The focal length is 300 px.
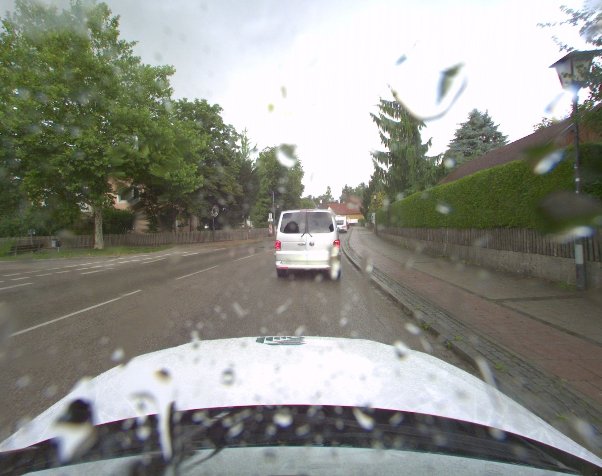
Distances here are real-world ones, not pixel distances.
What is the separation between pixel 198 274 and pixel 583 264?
29.7ft

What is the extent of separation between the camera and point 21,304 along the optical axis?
5.67 meters

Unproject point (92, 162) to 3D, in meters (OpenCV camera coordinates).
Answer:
(-10.09, -3.61, 13.36)

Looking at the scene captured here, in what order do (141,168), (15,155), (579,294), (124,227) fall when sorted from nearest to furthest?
1. (579,294)
2. (15,155)
3. (141,168)
4. (124,227)

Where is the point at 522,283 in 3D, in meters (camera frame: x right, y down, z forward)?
(4.33, 0.87, 6.34)

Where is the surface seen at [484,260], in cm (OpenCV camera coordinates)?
(505, 58, 879)

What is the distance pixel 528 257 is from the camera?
721 centimetres

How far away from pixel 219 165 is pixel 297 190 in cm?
2172

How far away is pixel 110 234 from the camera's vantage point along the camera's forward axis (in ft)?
73.3

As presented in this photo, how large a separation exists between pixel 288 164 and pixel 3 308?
137 feet

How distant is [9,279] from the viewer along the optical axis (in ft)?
28.4

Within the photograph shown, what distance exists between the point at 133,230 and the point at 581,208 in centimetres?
2604

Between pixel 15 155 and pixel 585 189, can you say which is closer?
pixel 585 189

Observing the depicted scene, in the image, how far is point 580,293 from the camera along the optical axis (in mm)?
5560

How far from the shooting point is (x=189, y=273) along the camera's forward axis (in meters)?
9.46

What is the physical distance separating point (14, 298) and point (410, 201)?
1503 cm

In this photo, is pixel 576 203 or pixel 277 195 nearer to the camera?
pixel 576 203

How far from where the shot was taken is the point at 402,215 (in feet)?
55.1

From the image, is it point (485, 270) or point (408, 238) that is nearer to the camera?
point (485, 270)

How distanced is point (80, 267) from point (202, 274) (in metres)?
6.17

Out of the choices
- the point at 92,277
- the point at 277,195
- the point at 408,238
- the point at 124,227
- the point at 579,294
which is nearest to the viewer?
the point at 579,294

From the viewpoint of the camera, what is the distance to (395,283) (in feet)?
23.4

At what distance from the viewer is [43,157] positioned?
42.0 feet
